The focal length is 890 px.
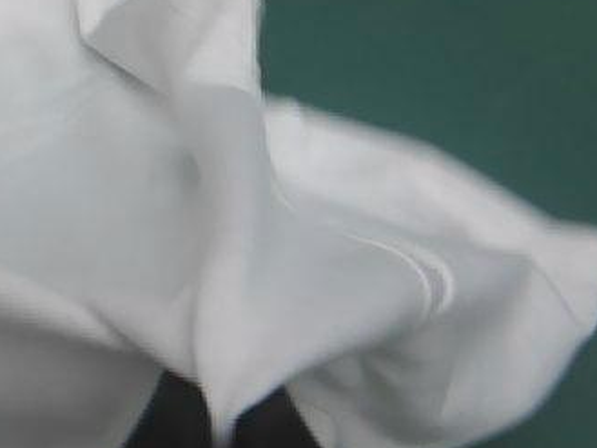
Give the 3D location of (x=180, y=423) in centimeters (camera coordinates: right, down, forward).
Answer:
(-1.3, 2.2, 10.0)

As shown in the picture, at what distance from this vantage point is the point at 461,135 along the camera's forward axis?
342mm

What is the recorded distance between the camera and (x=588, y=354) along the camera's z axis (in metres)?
0.33

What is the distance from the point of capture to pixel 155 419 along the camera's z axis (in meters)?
0.10

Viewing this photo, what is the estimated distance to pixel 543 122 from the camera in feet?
1.12

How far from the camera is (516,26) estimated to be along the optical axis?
1.154ft

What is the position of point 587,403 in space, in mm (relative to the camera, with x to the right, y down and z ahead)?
(97, 61, 321)

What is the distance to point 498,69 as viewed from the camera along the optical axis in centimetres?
34.8

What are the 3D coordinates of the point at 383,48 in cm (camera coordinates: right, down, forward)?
(3.3, -6.8, 35.0)

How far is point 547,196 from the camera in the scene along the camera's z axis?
33.6cm

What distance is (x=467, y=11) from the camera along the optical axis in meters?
0.35

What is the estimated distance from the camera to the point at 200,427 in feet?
0.33
